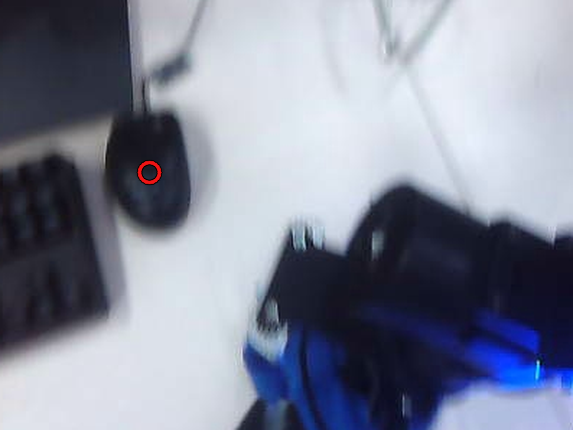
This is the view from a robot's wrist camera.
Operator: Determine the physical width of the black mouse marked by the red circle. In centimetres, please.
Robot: 6
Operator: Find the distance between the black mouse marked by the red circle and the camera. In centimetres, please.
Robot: 50
